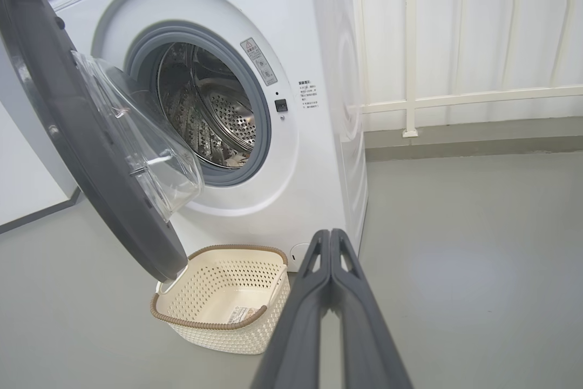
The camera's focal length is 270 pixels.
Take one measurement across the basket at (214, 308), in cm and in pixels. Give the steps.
True span ~ 22.7 cm
Edges: (199, 346), (242, 245)
Apparent span = sqrt((242 - 199)**2 + (346 - 245)**2) = 110 px
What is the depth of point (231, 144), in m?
0.768
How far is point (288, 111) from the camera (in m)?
0.481
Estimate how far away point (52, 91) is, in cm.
20.2
